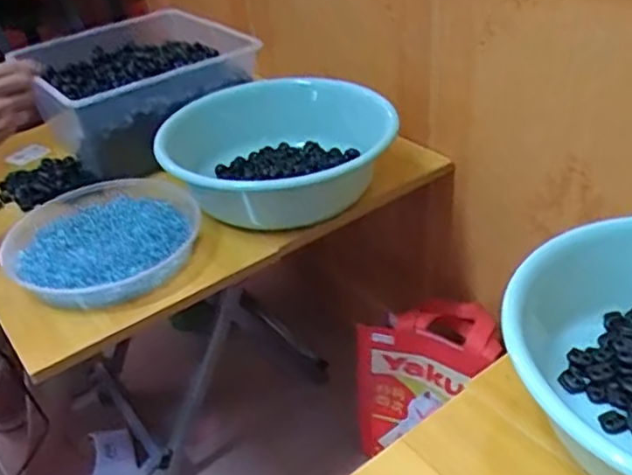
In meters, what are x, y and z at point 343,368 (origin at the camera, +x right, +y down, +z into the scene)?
(0.050, 0.234, 1.168)

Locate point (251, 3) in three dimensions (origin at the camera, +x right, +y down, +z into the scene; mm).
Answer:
(-116, -419, 1175)

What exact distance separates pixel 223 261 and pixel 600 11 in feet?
1.574

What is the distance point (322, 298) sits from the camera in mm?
1087

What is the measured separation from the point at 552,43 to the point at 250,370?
72.5 centimetres

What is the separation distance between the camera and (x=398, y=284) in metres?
1.084

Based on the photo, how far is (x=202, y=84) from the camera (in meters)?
0.898

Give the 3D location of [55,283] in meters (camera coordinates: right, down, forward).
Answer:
(-0.285, 0.051, 0.715)

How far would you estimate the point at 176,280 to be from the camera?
0.732 meters

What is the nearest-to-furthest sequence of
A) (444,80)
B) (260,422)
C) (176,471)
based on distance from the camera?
1. (444,80)
2. (176,471)
3. (260,422)

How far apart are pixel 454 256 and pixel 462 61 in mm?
362

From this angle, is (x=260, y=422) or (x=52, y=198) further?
(x=260, y=422)

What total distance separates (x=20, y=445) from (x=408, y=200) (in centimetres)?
85.0

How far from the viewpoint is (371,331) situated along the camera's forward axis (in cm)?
93.9

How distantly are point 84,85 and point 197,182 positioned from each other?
0.369m

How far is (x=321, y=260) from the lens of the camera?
1031mm

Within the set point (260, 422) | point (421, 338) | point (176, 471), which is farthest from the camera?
point (260, 422)

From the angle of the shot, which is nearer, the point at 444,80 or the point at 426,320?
the point at 444,80

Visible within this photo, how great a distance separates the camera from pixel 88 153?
2.873 feet

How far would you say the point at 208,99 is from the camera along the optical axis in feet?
2.886

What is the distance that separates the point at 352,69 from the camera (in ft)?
4.553

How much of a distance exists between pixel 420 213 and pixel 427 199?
3.0 cm
